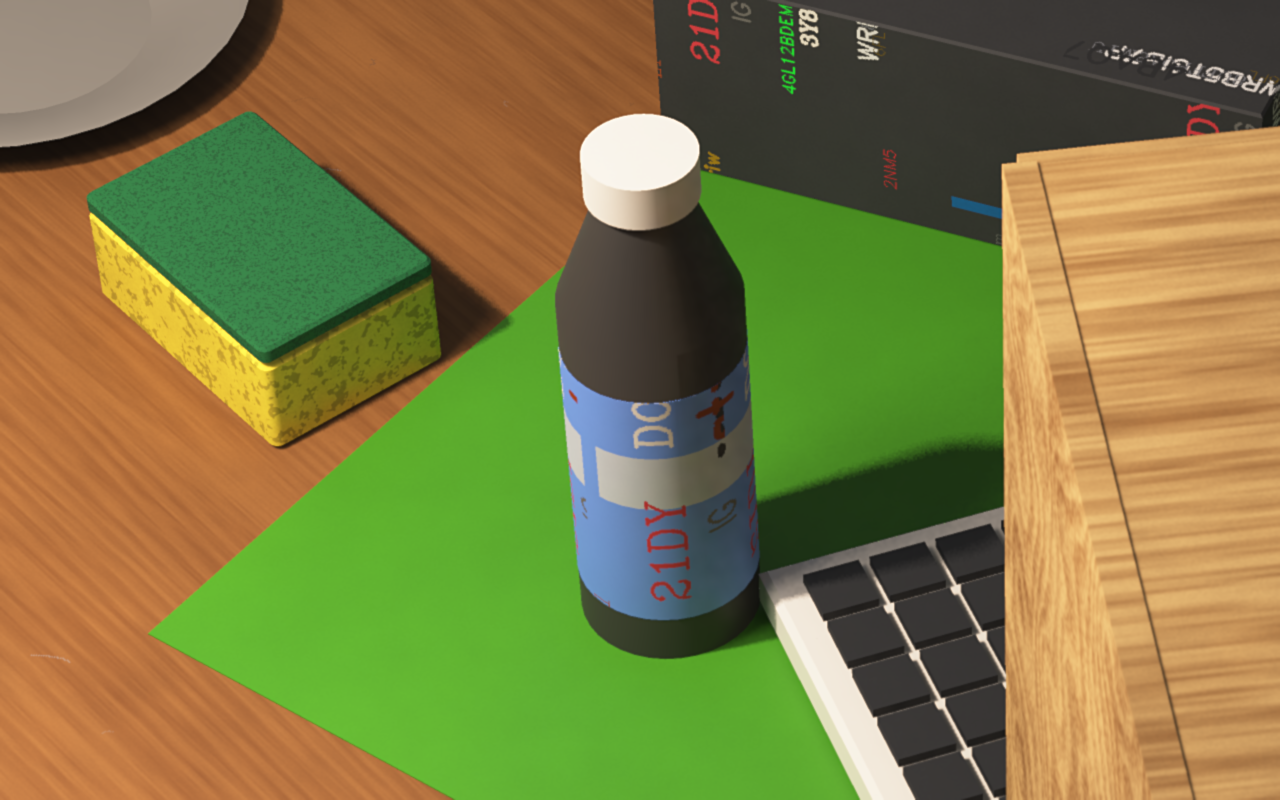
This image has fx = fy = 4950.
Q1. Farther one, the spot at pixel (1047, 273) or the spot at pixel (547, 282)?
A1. the spot at pixel (547, 282)

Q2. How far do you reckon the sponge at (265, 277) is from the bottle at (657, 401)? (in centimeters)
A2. Approximately 17 centimetres.

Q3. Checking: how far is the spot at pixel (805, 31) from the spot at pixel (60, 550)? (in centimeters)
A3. Around 26 centimetres, point to point.

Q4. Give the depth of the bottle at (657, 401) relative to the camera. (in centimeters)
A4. Somewhere near 127 centimetres.

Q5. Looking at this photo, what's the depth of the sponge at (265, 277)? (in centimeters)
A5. It's roughly 140 centimetres from the lens.

